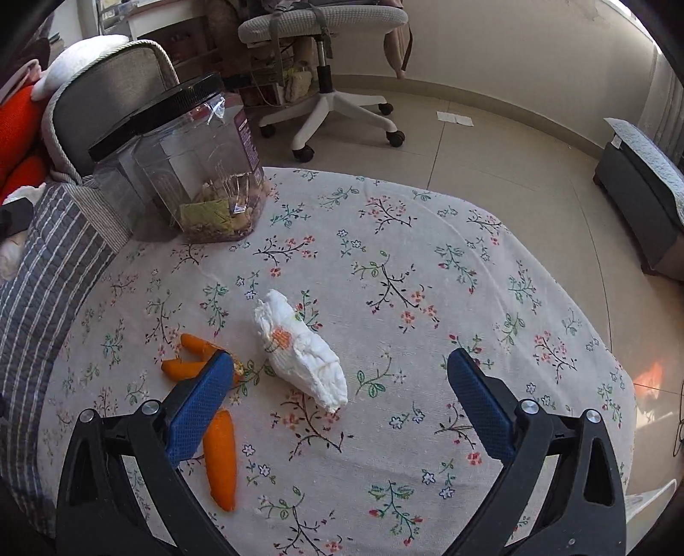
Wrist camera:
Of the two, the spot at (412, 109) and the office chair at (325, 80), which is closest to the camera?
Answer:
The office chair at (325, 80) is nearer the lens.
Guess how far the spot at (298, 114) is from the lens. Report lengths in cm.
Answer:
Around 85.8 cm.
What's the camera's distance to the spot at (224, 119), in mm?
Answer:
Somewhere near 180 mm.
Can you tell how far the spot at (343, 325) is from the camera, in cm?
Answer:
I'd say 19.4 cm.
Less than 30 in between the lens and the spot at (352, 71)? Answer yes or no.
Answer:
No
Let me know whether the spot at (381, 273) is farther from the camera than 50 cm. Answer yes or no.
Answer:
No
